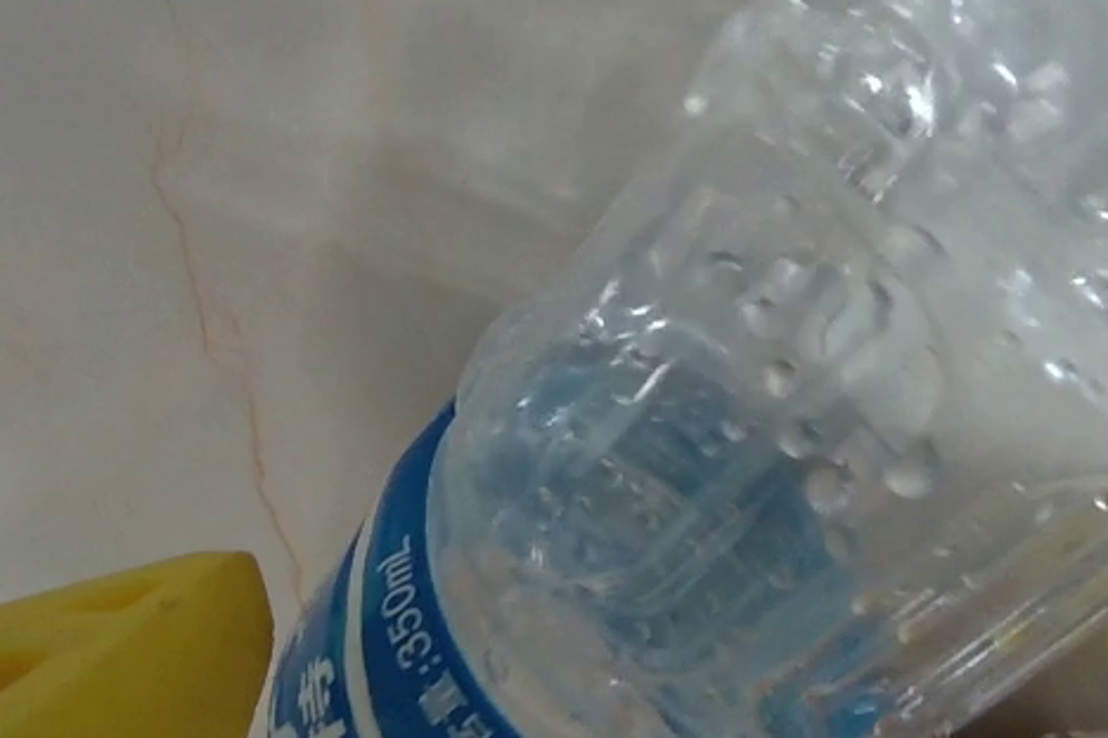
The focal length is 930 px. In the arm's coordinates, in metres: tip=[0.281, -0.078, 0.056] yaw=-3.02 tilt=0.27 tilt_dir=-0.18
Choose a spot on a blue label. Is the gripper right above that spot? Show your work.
Blue label: at (387, 736)
Going straight down, the gripper lands at: (693, 602)
Offset right in the picture ≈ -0.026 m
Offset up in the picture ≈ -0.009 m
Picture right, in the arm's axes = (cos(yaw), sin(yaw)) = (cos(-3.02), sin(-3.02)) = (-0.993, -0.121)
Picture up, in the arm's axes = (-sin(yaw), cos(yaw)) = (0.121, -0.993)
Move = offset right × picture right + offset up × picture up = -0.026 × (-0.993, -0.121) + (-0.009) × (0.121, -0.993) = (0.025, 0.012) m
Goal = tip + move = (0.281, -0.078) + (0.025, 0.012) = (0.306, -0.066) m
Length of the move = √(0.025² + 0.012²) = 0.028 m
Lined up (within 0.02 m)? 0.028 ≥ 0.02, so no
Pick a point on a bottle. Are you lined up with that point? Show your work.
Bottle: at (964, 315)
Going straight down, the gripper lands at: (693, 602)
Offset right in the picture ≈ 0.024 m
Offset up in the picture ≈ 0.026 m
Picture right, in the arm's axes = (cos(yaw), sin(yaw)) = (cos(-3.02), sin(-3.02)) = (-0.993, -0.121)
Picture up, in the arm's axes = (-sin(yaw), cos(yaw)) = (0.121, -0.993)
Move = offset right × picture right + offset up × picture up = 0.024 × (-0.993, -0.121) + 0.026 × (0.121, -0.993) = (-0.021, -0.029) m
Goal = tip + move = (0.281, -0.078) + (-0.021, -0.029) = (0.260, -0.107) m
Length of the move = √((-0.021)² + (-0.029)²) = 0.036 m
Lined up (within 0.02 m)? 0.036 ≥ 0.02, so no
